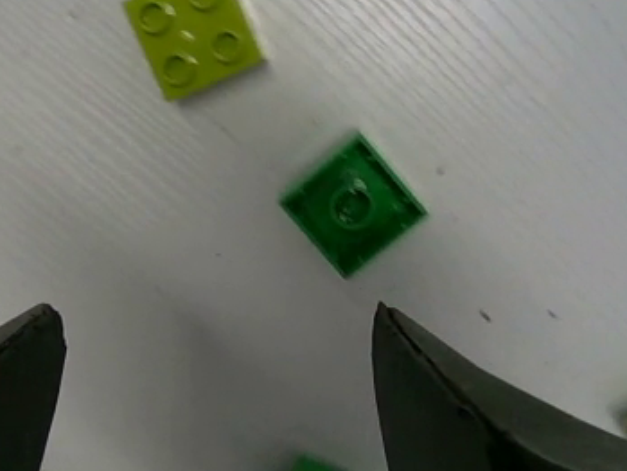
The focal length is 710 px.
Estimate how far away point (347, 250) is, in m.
0.212
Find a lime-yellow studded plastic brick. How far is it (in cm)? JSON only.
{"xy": [193, 29], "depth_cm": 20.2}
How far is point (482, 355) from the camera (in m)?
0.238
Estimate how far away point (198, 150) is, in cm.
23.0
